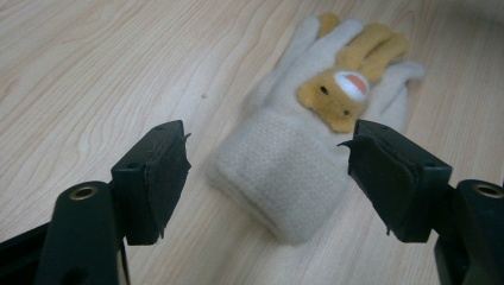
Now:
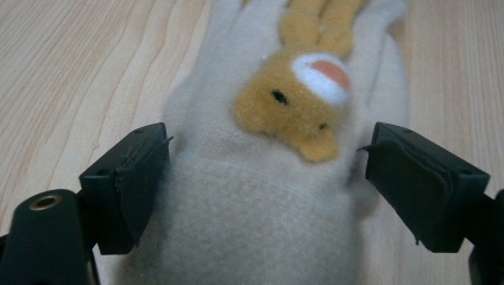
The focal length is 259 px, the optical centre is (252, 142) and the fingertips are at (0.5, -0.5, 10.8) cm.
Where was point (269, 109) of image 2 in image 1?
[317, 96]
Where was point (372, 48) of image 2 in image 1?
[395, 84]
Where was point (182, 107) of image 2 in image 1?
[269, 86]
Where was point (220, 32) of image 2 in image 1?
[299, 49]
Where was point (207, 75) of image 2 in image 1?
[287, 72]
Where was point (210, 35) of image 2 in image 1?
[292, 49]
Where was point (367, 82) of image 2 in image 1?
[385, 100]
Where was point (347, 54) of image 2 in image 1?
[377, 81]
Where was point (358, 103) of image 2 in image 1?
[374, 108]
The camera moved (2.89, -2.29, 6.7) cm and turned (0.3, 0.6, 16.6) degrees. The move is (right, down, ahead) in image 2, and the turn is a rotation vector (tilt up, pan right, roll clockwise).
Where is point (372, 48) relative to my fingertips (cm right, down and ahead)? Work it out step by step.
In image 1: (395, 84)
Lens distortion: small
With the camera's turn undone = (395, 84) rotated by (-0.3, -0.6, -16.6) degrees = (369, 48)
Parallax in x = 369 − 372 = -3 px, too small to triangulate
Depth by eye ≈ 13.1 cm
Right of the camera = (x − centre x) × depth / focal length = (372 − 252) × 13.1 / 259 = 6.1 cm
Down from the camera = (y − centre y) × depth / focal length = (48 − 142) × 13.1 / 259 = -4.8 cm
From the fingertips = (right, down, depth) − fingertips = (6.1, -4.8, 13.1) − (0.5, -0.5, 10.8) = (5.6, -4.3, 2.3) cm
Between the fingers? no
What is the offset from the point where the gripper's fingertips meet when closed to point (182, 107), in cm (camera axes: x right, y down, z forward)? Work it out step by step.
In image 1: (269, 86)
Lens distortion: small
With the camera's turn undone = (269, 86) rotated by (-0.3, -0.6, -16.6) degrees = (250, 85)
Parallax in x = 250 − 182 = 68 px
Pixels from centre = 250 − 252 = -2 px
Depth = (focal length × move right − pixels from centre × move ahead) / parallax = (259 × 2.89 − (-2) × 6.7) / 68 = (748.51 − (-13.4)) / 68 = 761.91 / 68 = 11.2 cm
Right of the camera = (x − centre x) × depth / focal length = (182 − 252) × 11.2 / 259 = -3.0 cm
Down from the camera = (y − centre y) × depth / focal length = (107 − 142) × 11.2 / 259 = -1.5 cm
From the fingertips = (right, down, depth) − fingertips = (-3.0, -1.5, 11.2) − (0.5, -0.5, 10.8) = (-3.5, -1.0, 0.4) cm
Between the fingers? maybe
